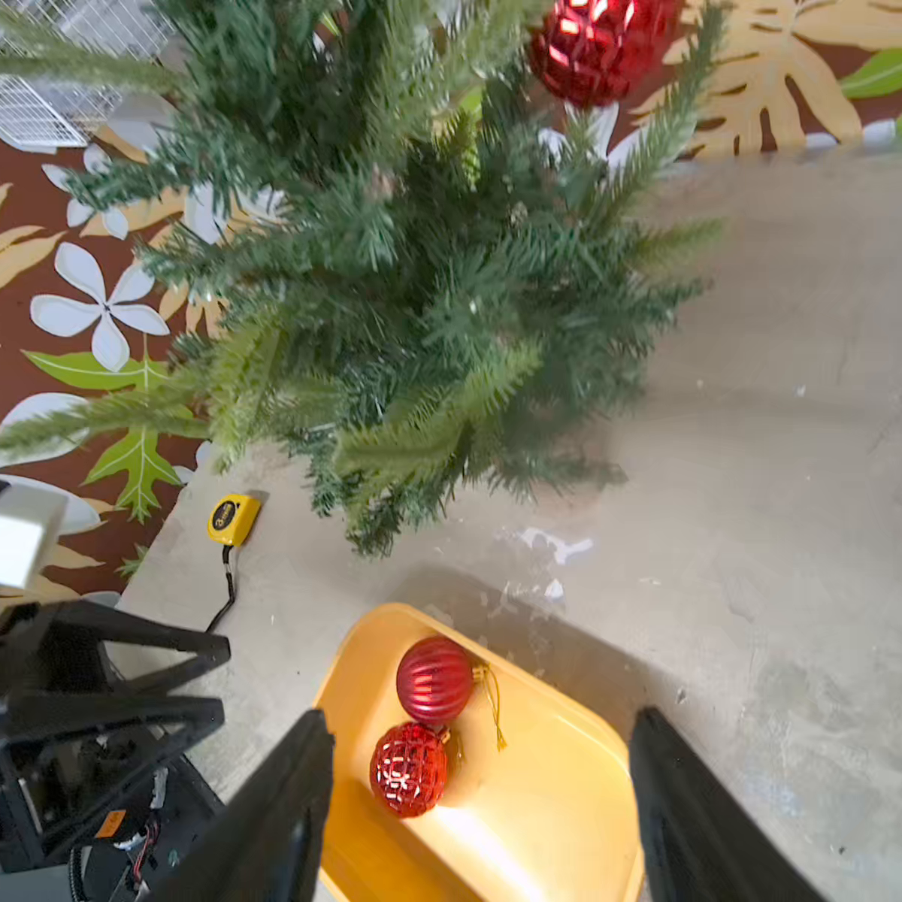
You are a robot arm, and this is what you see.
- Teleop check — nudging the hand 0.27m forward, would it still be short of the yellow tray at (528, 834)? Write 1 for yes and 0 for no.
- 0
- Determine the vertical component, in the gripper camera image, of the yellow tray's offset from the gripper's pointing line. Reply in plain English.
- Around 0.278m down, I think.
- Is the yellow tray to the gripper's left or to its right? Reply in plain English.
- The yellow tray? right.
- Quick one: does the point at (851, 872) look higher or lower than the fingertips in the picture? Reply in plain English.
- In the picture, the point at (851, 872) appears lower than the fingertips.
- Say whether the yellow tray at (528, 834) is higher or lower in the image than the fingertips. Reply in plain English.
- In the image, the yellow tray at (528, 834) appears lower than the fingertips.
